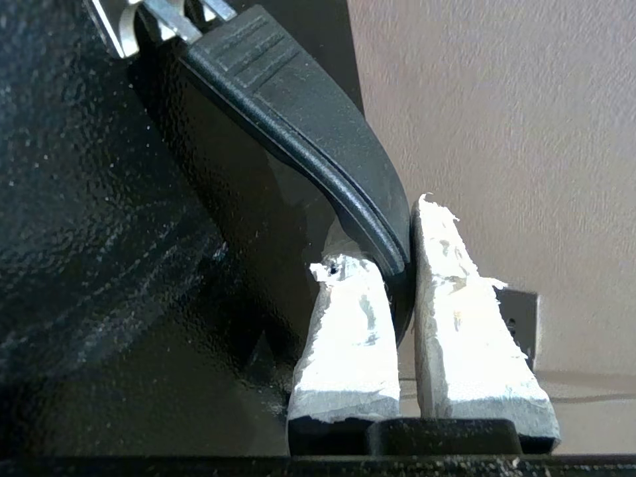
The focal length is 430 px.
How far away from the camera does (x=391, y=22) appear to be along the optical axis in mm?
305

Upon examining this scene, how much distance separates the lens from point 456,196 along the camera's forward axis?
14.45 inches

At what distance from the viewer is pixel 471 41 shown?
28.5cm

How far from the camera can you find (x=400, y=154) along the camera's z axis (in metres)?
0.369

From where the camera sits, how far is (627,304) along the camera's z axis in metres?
0.338

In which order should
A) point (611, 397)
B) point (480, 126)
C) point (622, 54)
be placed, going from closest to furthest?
point (622, 54) < point (480, 126) < point (611, 397)

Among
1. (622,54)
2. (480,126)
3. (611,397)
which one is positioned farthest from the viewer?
(611,397)

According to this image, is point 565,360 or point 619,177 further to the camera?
point 565,360

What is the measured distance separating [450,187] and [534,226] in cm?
7.7

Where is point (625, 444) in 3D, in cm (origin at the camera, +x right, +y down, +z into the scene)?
(34.2, 23.0, 44.1)

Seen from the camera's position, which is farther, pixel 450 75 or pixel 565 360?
pixel 565 360

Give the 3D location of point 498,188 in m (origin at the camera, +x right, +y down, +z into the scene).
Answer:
(0.149, -0.042, 0.341)

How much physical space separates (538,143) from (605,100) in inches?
2.02

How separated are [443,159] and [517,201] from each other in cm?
7.0

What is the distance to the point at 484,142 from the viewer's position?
1.059ft

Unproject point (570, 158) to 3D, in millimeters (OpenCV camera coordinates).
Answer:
(185, -59, 297)

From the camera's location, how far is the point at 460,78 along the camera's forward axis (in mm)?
304

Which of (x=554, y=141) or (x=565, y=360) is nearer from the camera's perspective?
(x=554, y=141)

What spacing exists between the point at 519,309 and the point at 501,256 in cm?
6.6

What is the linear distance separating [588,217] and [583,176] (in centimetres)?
3.7

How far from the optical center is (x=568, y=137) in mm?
289

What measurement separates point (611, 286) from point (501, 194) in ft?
0.404

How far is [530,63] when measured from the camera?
0.901 ft
